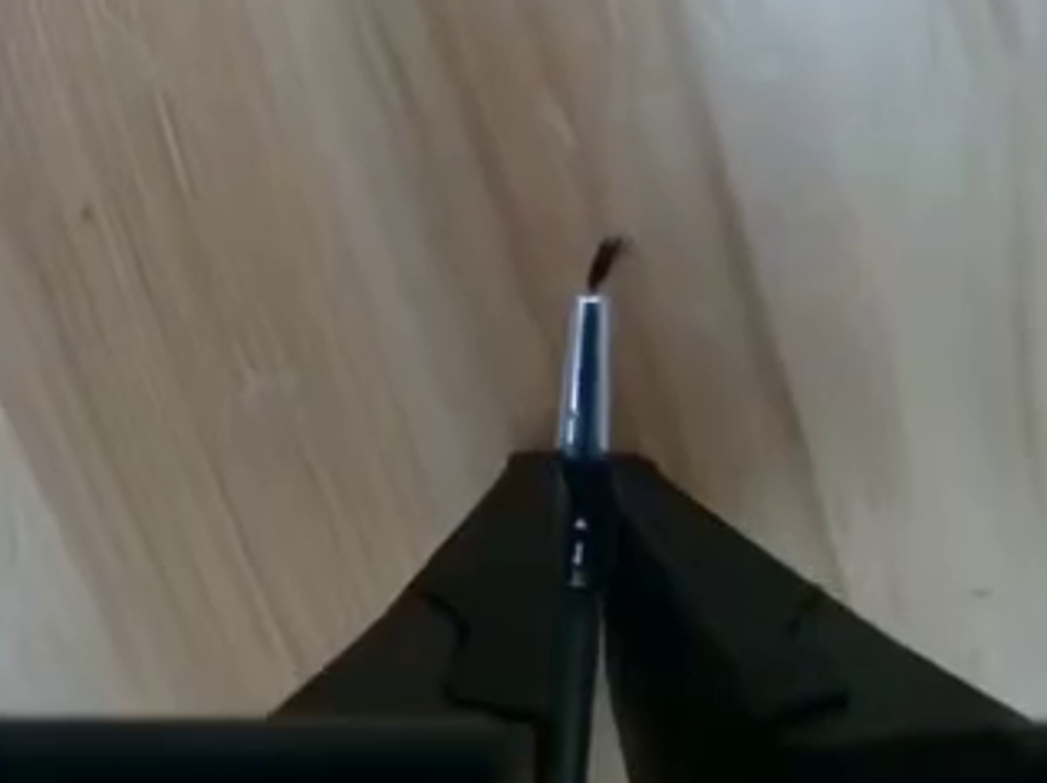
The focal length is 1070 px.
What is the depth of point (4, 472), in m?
0.095
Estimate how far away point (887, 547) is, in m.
0.095
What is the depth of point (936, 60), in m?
0.083
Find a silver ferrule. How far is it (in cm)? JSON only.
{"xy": [587, 370], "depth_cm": 9.1}
